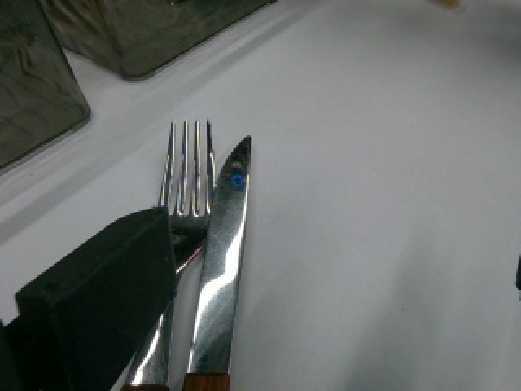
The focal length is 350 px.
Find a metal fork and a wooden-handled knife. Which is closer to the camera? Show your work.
Metal fork: at (186, 173), depth ≈ 16.4 cm
Wooden-handled knife: at (227, 237), depth ≈ 14.0 cm
Depths: 14.0 < 16.4
Closer: wooden-handled knife
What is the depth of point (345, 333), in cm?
12.6
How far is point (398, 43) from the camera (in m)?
0.258
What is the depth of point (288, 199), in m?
0.160
